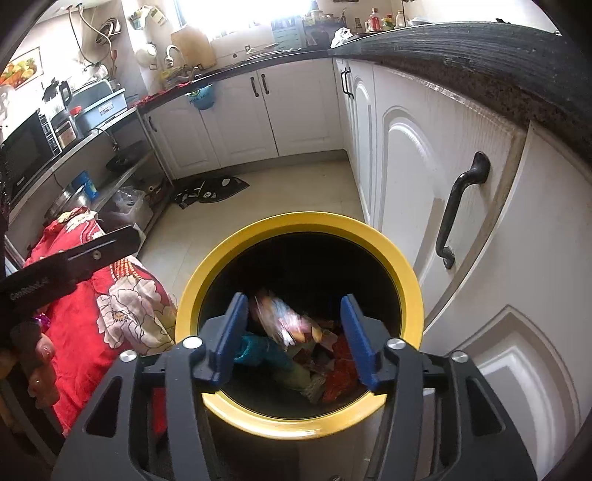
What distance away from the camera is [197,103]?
1031 millimetres

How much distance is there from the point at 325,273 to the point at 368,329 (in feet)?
0.865

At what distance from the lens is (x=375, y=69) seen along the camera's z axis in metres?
0.324

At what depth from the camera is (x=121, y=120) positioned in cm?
100.8

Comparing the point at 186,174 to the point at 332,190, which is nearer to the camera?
the point at 332,190

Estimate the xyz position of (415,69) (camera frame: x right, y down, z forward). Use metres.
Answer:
(0.133, -0.190, 0.166)

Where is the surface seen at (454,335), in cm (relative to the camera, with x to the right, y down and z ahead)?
(16.5, 9.4, 17.6)

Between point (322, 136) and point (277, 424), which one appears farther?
point (322, 136)

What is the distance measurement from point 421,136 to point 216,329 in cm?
28.8

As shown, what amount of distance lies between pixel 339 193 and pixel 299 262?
0.918 metres

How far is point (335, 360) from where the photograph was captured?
0.364 m

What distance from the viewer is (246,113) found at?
1.177m

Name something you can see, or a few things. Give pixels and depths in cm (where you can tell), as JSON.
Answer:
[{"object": "red floral cloth", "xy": [93, 315]}, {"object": "blurred shiny wrapper", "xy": [283, 320]}, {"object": "yellow-rimmed bin", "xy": [207, 266], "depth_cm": 28.5}]

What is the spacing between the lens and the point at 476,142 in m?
0.120

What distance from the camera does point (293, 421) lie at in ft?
0.493

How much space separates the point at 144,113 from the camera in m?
1.103

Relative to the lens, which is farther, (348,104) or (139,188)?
(139,188)

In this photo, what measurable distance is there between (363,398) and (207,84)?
1482 millimetres
